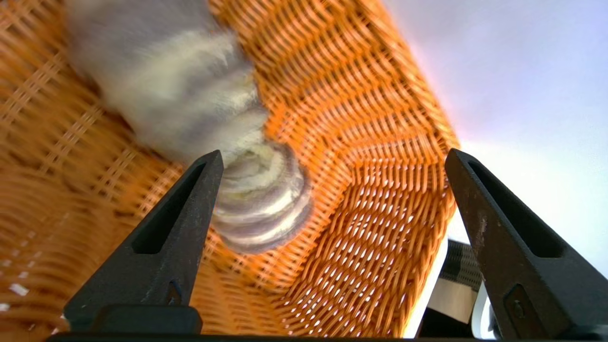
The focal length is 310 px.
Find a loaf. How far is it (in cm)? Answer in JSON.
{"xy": [190, 94], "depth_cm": 13.8}
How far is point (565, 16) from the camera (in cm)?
14.7
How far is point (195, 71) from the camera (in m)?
0.138
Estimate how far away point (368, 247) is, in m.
0.228
